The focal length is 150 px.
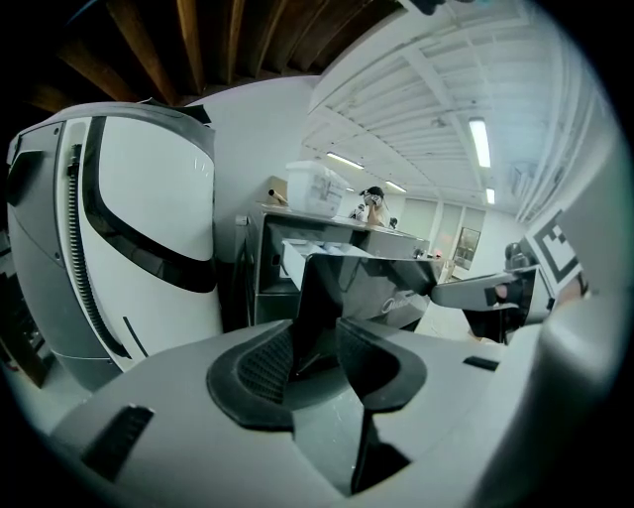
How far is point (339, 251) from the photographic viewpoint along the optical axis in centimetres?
29.4

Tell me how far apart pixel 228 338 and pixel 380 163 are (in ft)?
15.55

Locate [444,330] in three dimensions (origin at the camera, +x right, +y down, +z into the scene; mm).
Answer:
(1757, 1111, 1518)

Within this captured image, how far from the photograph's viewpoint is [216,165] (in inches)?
45.03

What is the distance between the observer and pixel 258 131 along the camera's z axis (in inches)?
48.51

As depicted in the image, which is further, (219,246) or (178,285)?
(219,246)

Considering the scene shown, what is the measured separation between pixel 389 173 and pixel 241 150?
447.1 cm

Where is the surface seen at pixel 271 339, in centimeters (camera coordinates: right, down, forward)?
(-2.7, 5.6, 8.3)

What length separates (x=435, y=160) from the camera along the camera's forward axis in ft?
8.14

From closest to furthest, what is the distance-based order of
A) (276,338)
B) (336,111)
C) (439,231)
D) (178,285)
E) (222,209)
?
1. (276,338)
2. (178,285)
3. (222,209)
4. (336,111)
5. (439,231)

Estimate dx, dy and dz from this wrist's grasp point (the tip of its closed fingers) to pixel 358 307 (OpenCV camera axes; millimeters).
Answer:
(28, -5, 9)

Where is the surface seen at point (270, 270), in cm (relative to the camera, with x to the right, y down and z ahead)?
(-7.4, 3.5, 24.3)

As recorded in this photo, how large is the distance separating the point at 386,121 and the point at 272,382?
3095 mm

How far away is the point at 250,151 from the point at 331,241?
1538mm

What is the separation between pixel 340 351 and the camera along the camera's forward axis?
96 millimetres

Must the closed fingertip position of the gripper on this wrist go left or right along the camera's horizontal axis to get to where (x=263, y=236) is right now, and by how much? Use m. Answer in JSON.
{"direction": "left", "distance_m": 0.087}

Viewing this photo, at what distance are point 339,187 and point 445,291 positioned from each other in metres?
0.29

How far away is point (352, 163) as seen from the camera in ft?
12.17

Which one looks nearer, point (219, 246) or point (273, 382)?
point (273, 382)

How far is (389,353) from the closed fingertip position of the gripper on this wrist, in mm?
57

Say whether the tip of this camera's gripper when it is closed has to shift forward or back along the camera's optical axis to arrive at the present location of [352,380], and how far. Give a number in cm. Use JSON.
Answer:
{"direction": "back", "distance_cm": 2.6}

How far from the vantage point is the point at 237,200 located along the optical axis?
1379mm

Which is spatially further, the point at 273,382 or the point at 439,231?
the point at 439,231

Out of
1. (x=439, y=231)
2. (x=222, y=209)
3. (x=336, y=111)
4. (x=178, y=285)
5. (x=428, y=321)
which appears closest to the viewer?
(x=178, y=285)

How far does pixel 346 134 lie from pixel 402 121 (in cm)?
122.6

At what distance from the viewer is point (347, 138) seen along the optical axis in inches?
110.67

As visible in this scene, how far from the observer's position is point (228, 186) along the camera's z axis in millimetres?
1279
